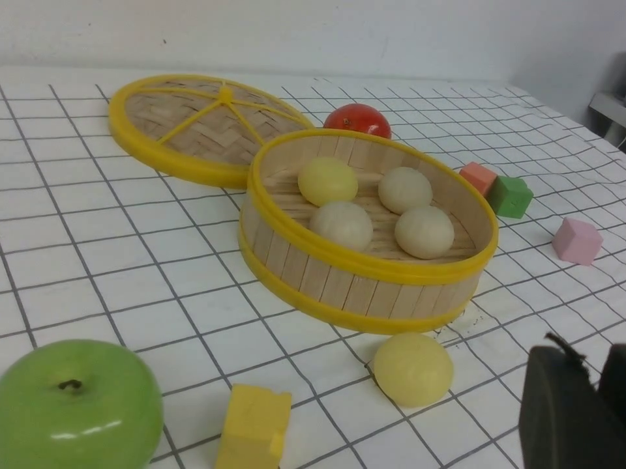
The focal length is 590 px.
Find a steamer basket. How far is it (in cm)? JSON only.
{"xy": [381, 292], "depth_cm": 43.3}
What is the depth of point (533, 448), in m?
0.107
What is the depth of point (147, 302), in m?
0.414
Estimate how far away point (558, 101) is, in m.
1.305
